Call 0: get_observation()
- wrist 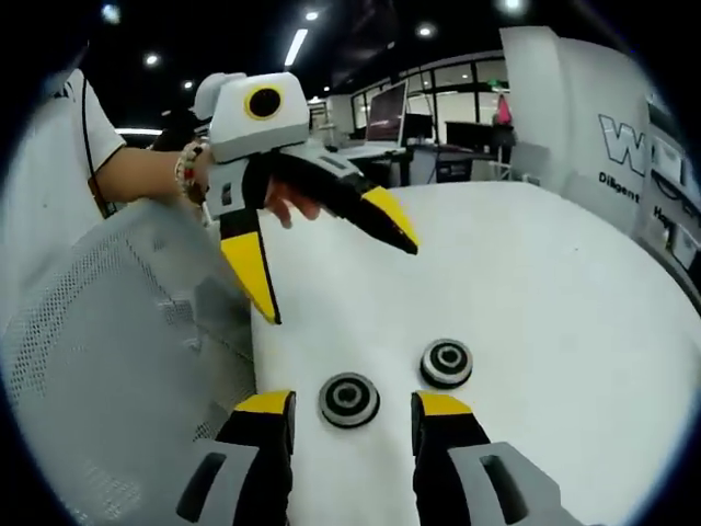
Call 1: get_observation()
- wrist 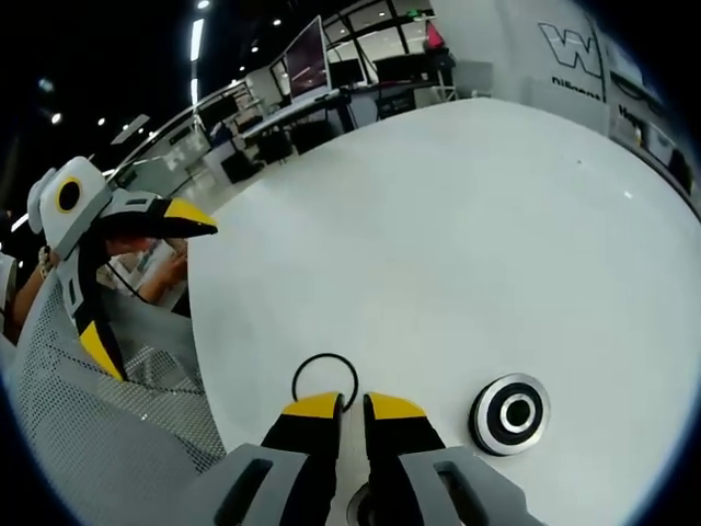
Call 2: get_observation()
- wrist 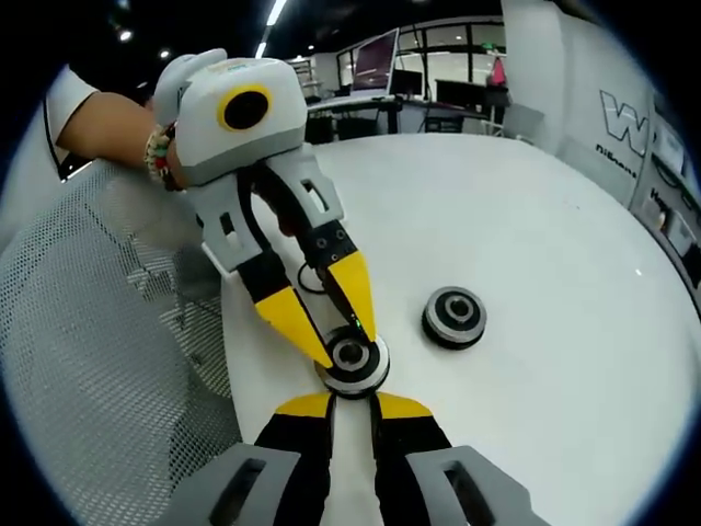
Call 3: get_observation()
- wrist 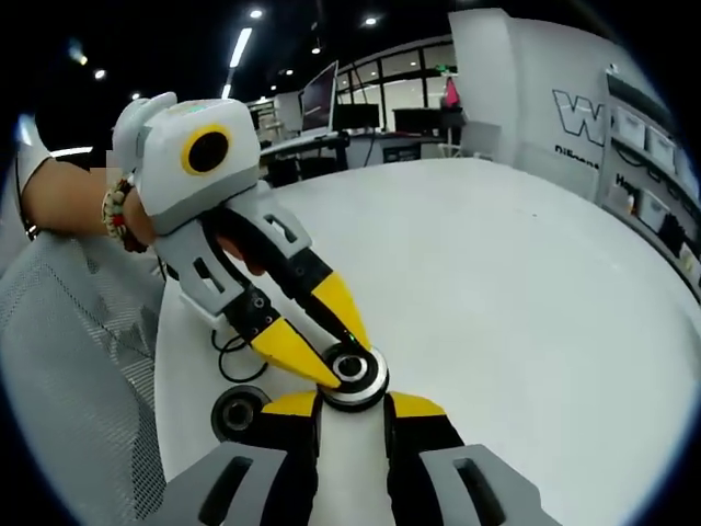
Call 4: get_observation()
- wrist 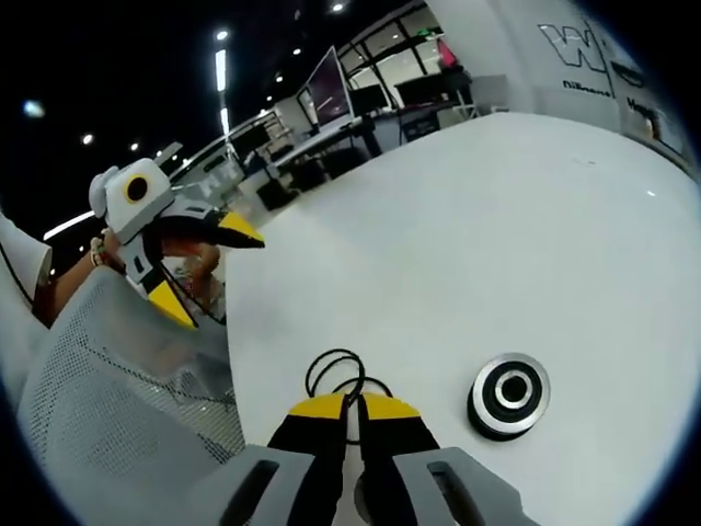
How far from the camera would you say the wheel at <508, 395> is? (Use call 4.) 80 mm.
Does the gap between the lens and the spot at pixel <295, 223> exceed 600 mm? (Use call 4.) No.
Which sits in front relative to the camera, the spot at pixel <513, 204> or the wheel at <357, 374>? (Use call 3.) The wheel at <357, 374>.
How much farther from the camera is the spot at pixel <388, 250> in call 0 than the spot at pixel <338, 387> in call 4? 205 mm.
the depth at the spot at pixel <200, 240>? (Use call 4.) 183 mm.
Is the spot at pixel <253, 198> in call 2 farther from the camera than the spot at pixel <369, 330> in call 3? Yes.
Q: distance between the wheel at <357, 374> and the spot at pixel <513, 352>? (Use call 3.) 119 mm.
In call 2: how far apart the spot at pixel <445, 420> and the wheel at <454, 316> 64 mm.
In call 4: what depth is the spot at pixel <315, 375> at 156 mm.
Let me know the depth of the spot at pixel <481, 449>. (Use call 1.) 81 mm.
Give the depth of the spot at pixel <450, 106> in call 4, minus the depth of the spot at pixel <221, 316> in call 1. 1441 mm.
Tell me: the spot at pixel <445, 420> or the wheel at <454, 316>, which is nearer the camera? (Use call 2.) The spot at pixel <445, 420>.
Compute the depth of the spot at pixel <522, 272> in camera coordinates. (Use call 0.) 273 mm.
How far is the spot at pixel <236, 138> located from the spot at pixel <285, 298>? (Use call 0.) 191 mm.
